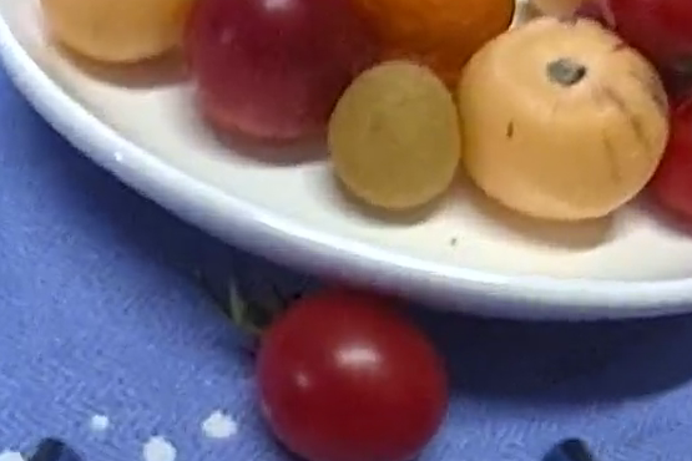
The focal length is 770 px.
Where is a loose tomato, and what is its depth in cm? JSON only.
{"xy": [350, 381], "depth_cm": 11.7}
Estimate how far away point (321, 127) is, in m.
0.16
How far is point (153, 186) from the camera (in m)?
0.12
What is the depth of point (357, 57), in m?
0.16
